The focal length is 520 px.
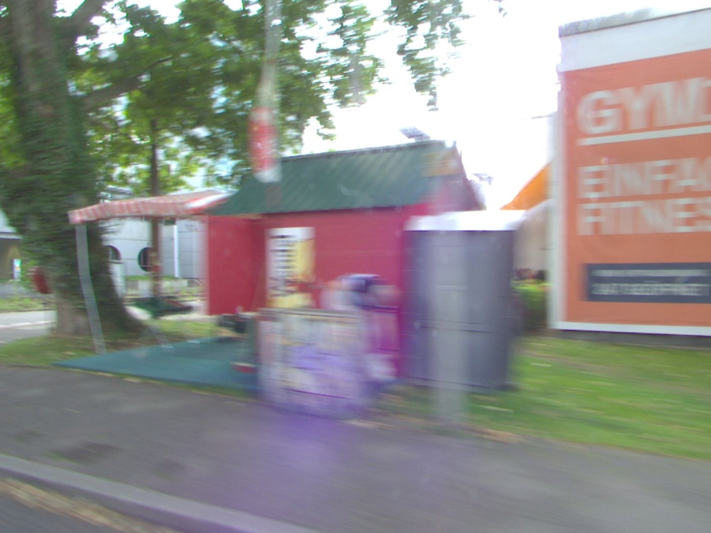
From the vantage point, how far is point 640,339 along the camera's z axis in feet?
33.6

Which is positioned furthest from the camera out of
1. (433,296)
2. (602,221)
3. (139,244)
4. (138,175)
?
(139,244)

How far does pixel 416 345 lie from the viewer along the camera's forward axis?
6242 millimetres

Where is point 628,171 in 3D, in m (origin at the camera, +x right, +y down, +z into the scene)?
(5.66, -1.90, 10.34)

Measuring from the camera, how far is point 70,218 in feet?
30.5

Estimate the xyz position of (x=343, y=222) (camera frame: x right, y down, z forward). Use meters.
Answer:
(-0.13, -0.53, 6.67)

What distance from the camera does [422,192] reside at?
6.13m

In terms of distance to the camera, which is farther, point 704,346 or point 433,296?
point 704,346

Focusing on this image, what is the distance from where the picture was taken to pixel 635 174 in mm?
10261

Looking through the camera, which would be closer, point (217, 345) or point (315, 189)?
point (315, 189)

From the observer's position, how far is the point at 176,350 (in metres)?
8.68

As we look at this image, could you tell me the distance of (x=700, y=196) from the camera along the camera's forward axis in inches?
382

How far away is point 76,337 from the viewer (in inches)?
373

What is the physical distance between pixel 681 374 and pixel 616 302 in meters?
3.20

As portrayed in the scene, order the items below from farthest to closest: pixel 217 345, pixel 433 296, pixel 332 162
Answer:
pixel 217 345 → pixel 332 162 → pixel 433 296

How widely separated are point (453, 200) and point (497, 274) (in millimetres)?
1646

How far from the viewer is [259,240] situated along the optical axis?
7450 millimetres

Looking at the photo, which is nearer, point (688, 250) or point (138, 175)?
point (688, 250)

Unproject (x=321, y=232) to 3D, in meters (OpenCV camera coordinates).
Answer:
(-0.43, -0.42, 6.81)

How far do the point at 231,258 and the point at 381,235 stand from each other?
7.01 feet

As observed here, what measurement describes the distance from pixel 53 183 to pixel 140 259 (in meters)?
55.6

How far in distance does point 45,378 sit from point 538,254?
22.6 meters

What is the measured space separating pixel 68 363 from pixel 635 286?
10.2m
